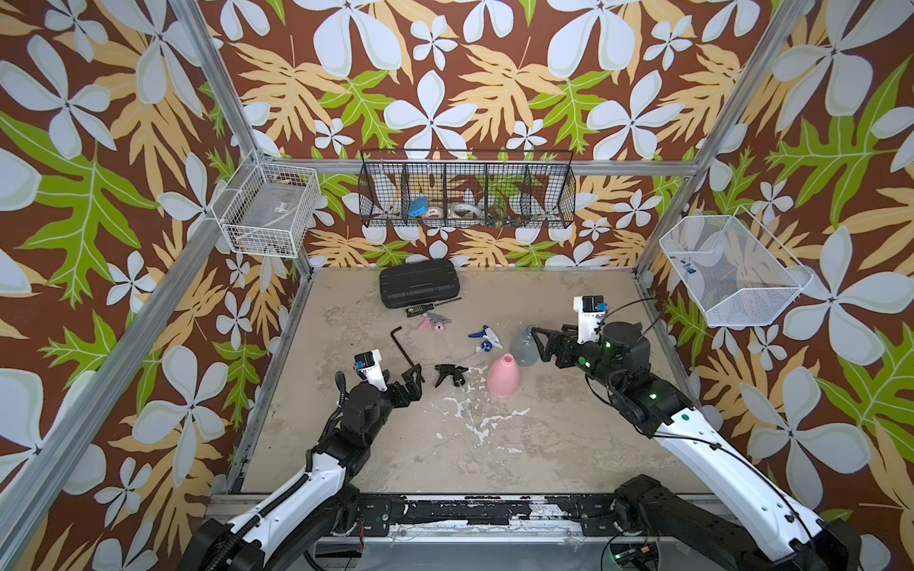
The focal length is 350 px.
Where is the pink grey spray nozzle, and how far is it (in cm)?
(439, 322), 106.8 cm
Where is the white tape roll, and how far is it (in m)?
(466, 210), 1.006 m
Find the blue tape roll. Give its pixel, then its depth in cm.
(418, 207), 96.9 cm
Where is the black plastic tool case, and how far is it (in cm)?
(423, 281), 111.4 cm
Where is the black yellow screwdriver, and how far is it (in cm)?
(418, 310), 109.7 cm
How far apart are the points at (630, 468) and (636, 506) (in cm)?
19.9
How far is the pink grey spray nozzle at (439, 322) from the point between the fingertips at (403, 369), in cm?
25.7
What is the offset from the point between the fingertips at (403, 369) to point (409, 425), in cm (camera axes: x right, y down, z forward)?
0.4, 15.8, 6.3
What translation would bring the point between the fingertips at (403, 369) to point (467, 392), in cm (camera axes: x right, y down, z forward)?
15.8, 8.2, 9.8
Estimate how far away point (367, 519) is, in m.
0.748
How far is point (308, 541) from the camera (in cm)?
57.7
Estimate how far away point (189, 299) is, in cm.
72.3
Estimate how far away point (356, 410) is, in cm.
61.8
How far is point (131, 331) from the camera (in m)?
0.569
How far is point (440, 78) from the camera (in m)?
0.797
